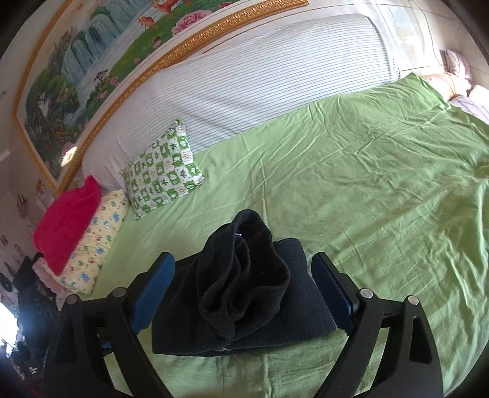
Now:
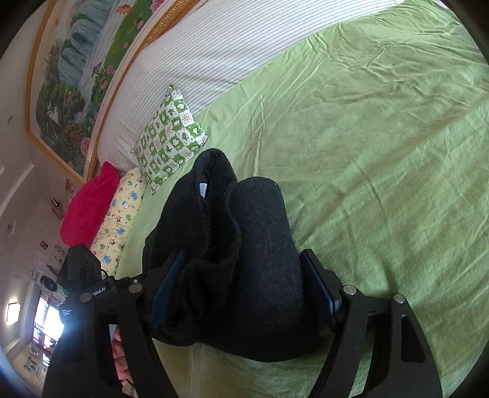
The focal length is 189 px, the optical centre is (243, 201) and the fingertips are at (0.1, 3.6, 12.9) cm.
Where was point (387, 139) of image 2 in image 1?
[365, 219]
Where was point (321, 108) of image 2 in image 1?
[319, 184]
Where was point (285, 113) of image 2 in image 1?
[287, 179]
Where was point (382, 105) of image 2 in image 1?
[364, 192]
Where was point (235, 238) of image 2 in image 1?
[285, 276]
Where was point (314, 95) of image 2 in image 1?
[313, 170]
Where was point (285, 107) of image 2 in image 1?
[287, 173]
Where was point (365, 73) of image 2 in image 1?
[356, 161]
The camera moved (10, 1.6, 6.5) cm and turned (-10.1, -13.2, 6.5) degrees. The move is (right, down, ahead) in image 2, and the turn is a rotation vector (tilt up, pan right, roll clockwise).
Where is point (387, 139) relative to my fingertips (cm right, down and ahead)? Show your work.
In image 1: (365, 219)
Lens distortion: significant, but it mostly cancels in the depth
Corrected for the turn = (365, 219) rotated by (10.1, 13.2, -6.5) degrees = (440, 166)
Parallax in x = 440 - 387 = 53 px
Pixels from centre = 440 - 243 = 197 px
Depth = (focal length · move right - pixels from centre · move ahead) / parallax = (189 · 10 - 197 · 6.5) / 53 = (1890 - 1280.5) / 53 = 609.5 / 53 = 11.5 cm
Right of the camera ≈ 11.9 cm
Down from the camera ≈ -5.1 cm
From the fingertips = (right, down, depth) - fingertips = (11.9, -5.1, 11.5) - (0.1, 3.6, 12.9) = (11.8, -8.7, -1.4) cm
Is that point where the fingertips would close? no
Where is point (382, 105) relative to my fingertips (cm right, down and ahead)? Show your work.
In image 1: (364, 192)
Lens distortion: too large to triangulate
Depth ≈ 12.8 cm
Right of the camera ≈ 13.6 cm
Down from the camera ≈ -9.5 cm
From the fingertips = (right, down, depth) - fingertips = (13.6, -9.5, 12.8) - (0.1, 3.6, 12.9) = (13.5, -13.1, -0.1) cm
Is that point where the fingertips would close? no
